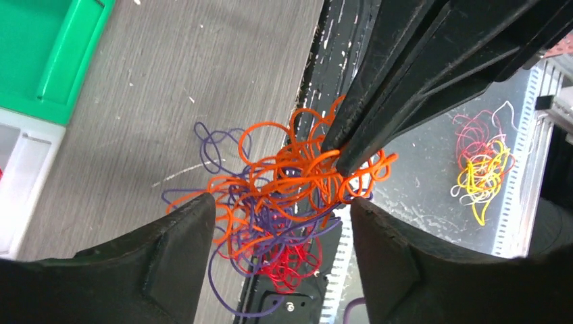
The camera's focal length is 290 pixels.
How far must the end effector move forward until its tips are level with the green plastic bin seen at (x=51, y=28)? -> I'd say 17.0 centimetres.
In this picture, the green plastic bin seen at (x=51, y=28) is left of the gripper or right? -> From what I can see, left.
